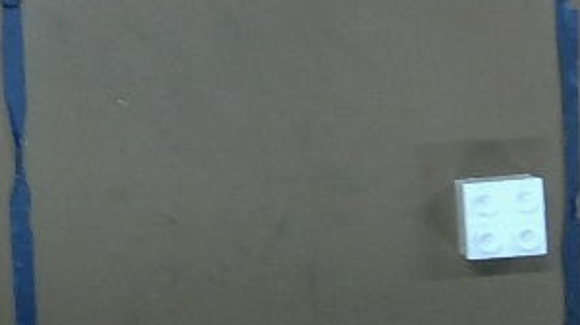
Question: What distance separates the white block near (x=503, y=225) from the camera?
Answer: Roughly 14.5 inches.

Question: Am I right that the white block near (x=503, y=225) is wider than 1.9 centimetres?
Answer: Yes.

